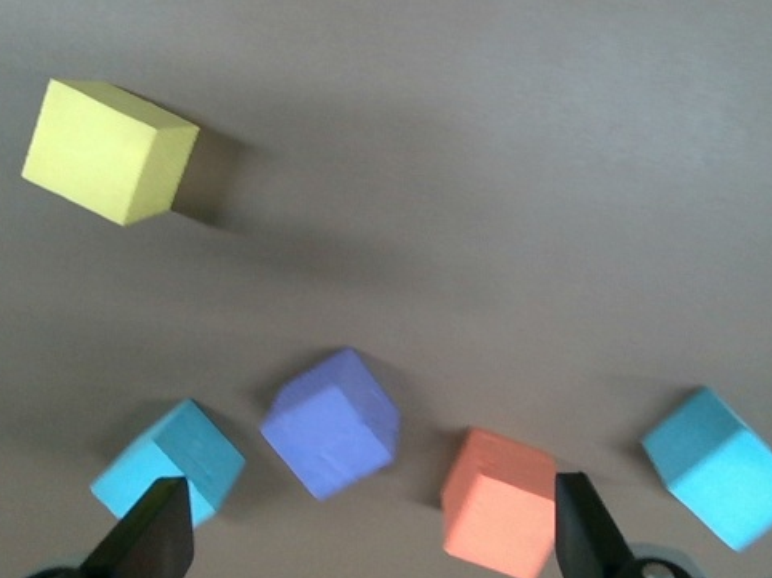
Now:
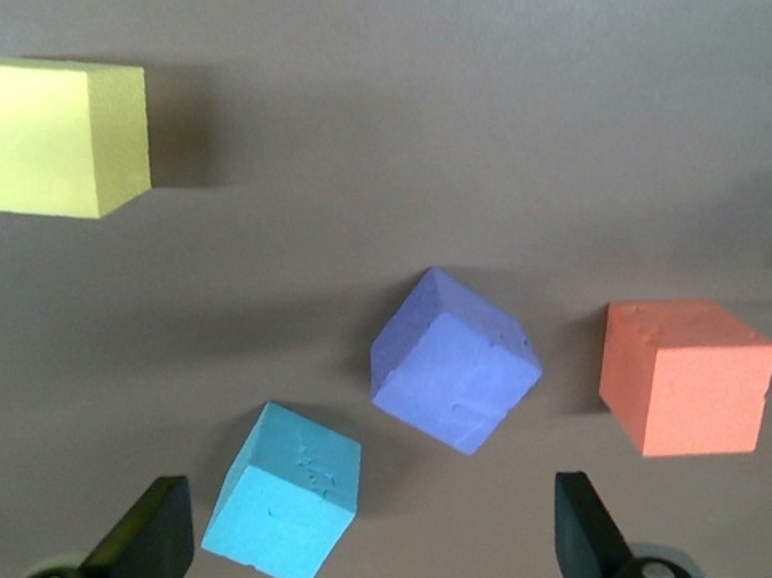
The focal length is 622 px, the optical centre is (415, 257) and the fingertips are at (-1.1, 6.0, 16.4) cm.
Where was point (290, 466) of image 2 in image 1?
[182, 454]
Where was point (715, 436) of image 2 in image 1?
[502, 557]
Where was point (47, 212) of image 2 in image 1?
[88, 207]
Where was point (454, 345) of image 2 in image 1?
[334, 411]
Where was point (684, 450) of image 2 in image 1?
[474, 559]
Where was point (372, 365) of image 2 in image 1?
[274, 403]
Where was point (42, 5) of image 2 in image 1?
[148, 59]
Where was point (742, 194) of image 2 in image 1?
[600, 385]
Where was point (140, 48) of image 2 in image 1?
[201, 112]
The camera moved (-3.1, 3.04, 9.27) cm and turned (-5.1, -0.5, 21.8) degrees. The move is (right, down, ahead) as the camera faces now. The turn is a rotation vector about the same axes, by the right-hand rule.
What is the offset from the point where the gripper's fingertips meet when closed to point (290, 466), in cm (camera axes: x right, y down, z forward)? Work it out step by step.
Match in image 1: (182, 454)
Lens distortion: small
Corrected for the turn = (182, 454) rotated by (5.1, 0.5, -21.8) degrees = (271, 464)
Disparity in x = 271 - 290 = -19 px
Pixels from centre = 271 - 415 = -144 px
Depth = (focal length * move right - pixels from centre * move ahead) / disparity = (622 * (-3.1) - (-144) * 9.27) / (-19) = (-1928.2 - (-1334.88)) / (-19) = -593.32 / (-19) = 31.2 cm
Right of the camera = (x - centre x) * depth / focal length = (290 - 415) * 31.2 / 622 = -6.3 cm
Down from the camera = (y - centre y) * depth / focal length = (466 - 257) * 31.2 / 622 = 10.5 cm
From the fingertips = (right, down, depth) - fingertips = (-6.3, 10.5, 31.2) - (-1.1, 6.0, 16.4) = (-5.2, 4.5, 14.8) cm
Would closing now pinch that exact spot? no
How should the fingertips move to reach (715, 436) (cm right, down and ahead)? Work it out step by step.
Match in image 1: (502, 557)
Lens distortion: small
Corrected for the turn = (502, 557) rotated by (5.1, 0.5, -21.8) degrees = (596, 441)
Disparity in x = 596 - 715 = -119 px
Pixels from centre = 596 - 415 = 181 px
Depth = (focal length * move right - pixels from centre * move ahead) / disparity = (622 * (-3.1) - 181 * 9.27) / (-119) = (-1928.2 - 1677.87) / (-119) = -3606.07 / (-119) = 30.3 cm
Right of the camera = (x - centre x) * depth / focal length = (715 - 415) * 30.3 / 622 = 14.6 cm
Down from the camera = (y - centre y) * depth / focal length = (436 - 257) * 30.3 / 622 = 8.7 cm
From the fingertips = (right, down, depth) - fingertips = (14.6, 8.7, 30.3) - (-1.1, 6.0, 16.4) = (15.7, 2.7, 13.9) cm
Would closing now pinch that exact spot? no
